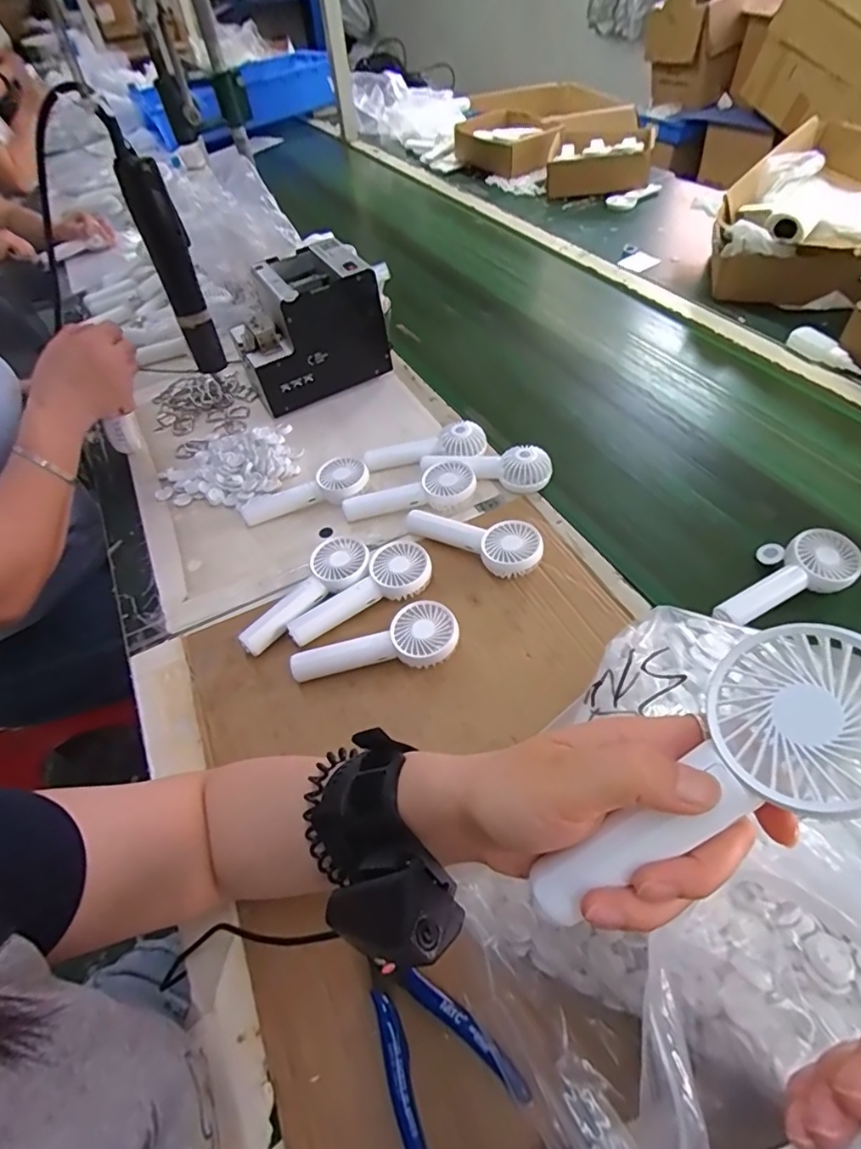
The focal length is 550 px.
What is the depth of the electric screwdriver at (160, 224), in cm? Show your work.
Edge pixels: (100, 106), (216, 374)
True size across the line of sight ≈ 29.2 cm
Apparent size = √((216 - 100)² + (374 - 106)²) = 292 px
Distance from the camera = focal length · true size / apparent size = 550 · 29.2 / 292 = 55.0 cm
